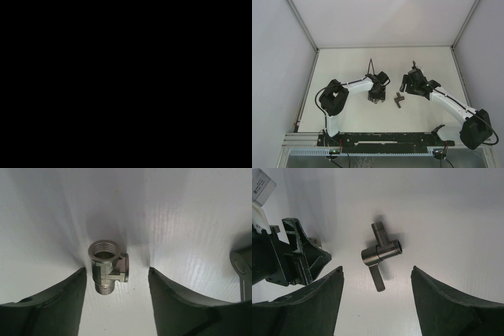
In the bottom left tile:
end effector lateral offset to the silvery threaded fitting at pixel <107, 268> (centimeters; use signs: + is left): 0.8
